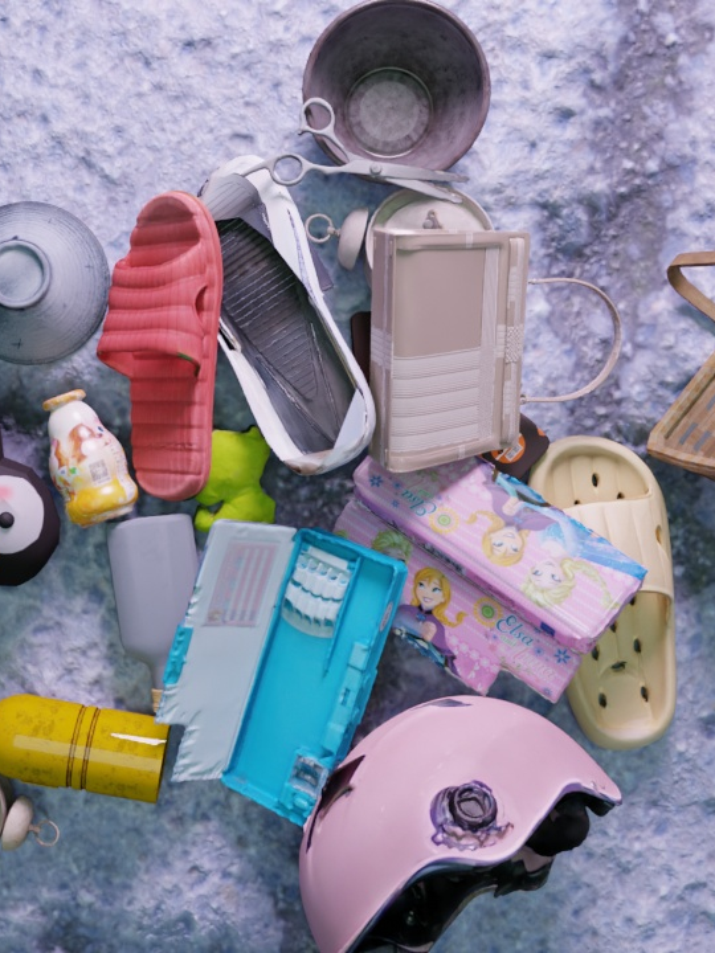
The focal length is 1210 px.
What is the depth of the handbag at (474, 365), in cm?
92.8
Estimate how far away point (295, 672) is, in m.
0.928
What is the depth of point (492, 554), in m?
0.913
